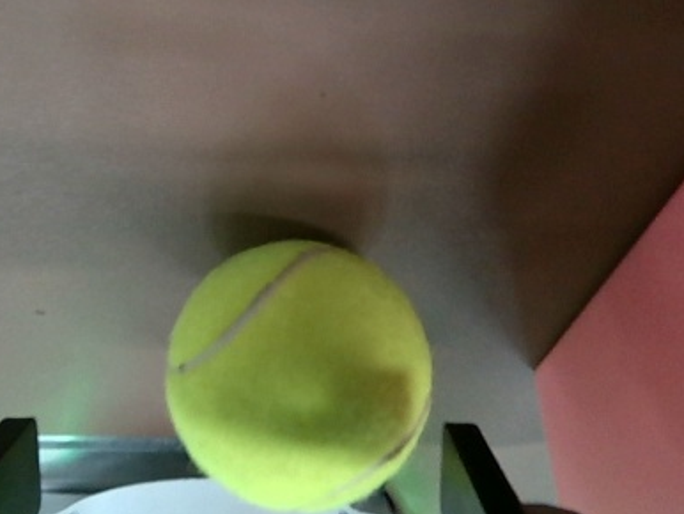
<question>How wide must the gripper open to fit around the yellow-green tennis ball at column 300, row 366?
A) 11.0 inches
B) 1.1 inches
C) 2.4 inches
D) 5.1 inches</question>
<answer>C)</answer>
